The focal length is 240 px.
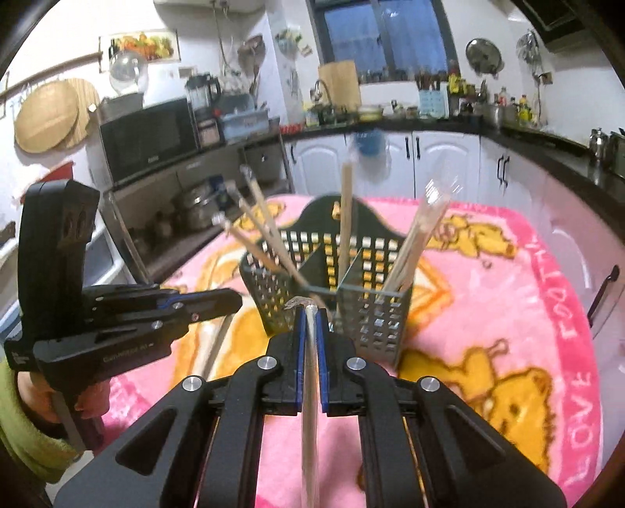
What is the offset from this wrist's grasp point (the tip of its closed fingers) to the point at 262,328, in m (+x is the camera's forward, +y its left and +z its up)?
(0.192, 0.068, -0.064)

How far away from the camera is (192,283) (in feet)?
1.476

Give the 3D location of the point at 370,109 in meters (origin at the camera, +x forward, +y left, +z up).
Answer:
(1.478, -0.439, 1.076)

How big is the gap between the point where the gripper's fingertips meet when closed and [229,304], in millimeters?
68

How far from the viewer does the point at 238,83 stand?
1.459 metres

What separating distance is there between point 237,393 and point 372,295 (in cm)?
15.1

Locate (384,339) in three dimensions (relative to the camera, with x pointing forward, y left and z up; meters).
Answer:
(0.219, -0.073, -0.082)

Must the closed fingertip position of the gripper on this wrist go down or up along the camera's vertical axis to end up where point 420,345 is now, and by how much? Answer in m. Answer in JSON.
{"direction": "down", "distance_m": 0.068}

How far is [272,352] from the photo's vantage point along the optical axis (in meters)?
0.090

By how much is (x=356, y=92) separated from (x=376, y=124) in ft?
2.072

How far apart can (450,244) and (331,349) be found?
408mm

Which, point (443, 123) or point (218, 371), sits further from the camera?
point (443, 123)

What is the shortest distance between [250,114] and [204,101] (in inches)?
13.84

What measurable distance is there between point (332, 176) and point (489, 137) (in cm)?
101.9

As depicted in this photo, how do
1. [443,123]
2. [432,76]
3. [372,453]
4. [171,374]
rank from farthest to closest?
[432,76], [443,123], [171,374], [372,453]

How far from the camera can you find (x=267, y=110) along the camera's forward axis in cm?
138.5

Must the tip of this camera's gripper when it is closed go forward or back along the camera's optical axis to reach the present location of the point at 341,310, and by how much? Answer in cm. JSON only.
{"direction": "forward", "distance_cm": 9.0}

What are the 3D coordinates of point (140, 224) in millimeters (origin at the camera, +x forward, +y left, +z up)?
(1056, 926, 178)

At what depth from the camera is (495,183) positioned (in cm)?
82.8

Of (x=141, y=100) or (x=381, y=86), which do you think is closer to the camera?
(x=141, y=100)

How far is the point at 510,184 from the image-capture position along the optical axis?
0.645 m

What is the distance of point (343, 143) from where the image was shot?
4.497 feet

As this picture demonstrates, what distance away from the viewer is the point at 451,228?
1.425 feet

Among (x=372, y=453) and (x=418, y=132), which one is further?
(x=418, y=132)

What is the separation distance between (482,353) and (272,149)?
1.675 meters

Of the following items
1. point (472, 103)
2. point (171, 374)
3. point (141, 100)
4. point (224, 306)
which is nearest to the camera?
point (224, 306)

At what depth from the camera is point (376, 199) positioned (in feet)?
2.091
